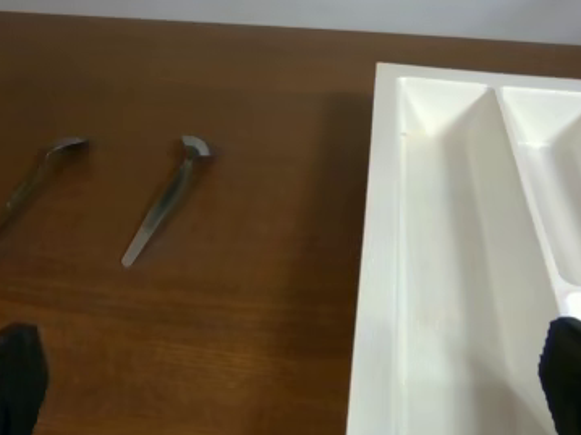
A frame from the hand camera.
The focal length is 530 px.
The silver utensil at pixel x=196, y=151 lies to the gripper's left.
The gripper's remaining advance to be level with the silver utensil at pixel x=196, y=151 is 303 mm.
